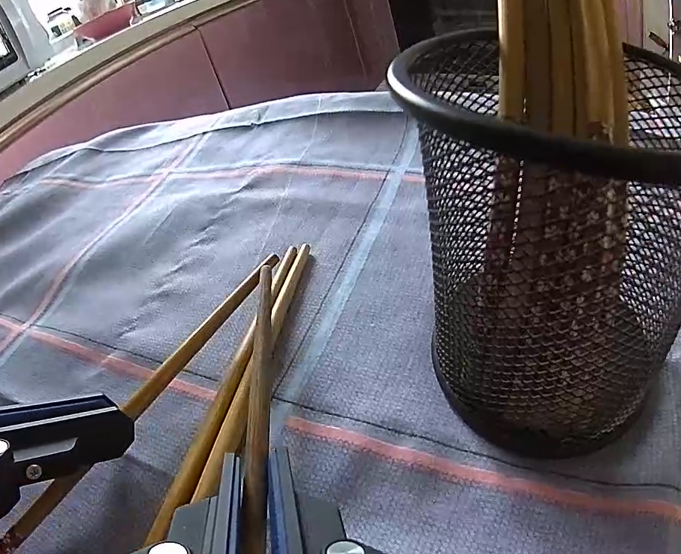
Say the depth of the surface at (623, 379).
Options: 10 centimeters | 6 centimeters
10 centimeters
Based on this photo, what's the distance between the surface at (344, 429) and the surface at (589, 218)?
Options: 10 centimeters | 18 centimeters | 5 centimeters
10 centimeters
What's the distance from my viewpoint to the surface at (538, 85)?
Options: 11 centimeters | 8 centimeters | 17 centimeters | 5 centimeters
11 centimeters
So how far away from us is the surface at (29, 192) in this picture?
Options: 62 centimeters | 35 centimeters
35 centimeters
